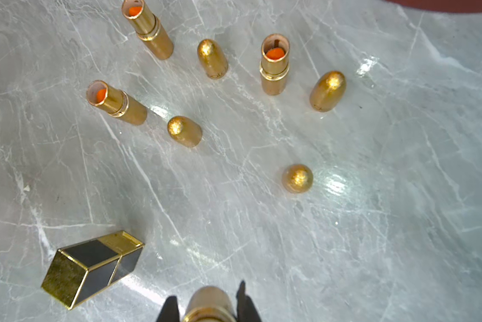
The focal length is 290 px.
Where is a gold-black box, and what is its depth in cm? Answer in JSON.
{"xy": [89, 264], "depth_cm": 16.2}
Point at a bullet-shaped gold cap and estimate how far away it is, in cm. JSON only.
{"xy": [329, 89], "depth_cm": 17.9}
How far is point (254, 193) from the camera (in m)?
0.216
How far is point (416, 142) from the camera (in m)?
0.197
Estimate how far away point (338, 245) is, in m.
0.199
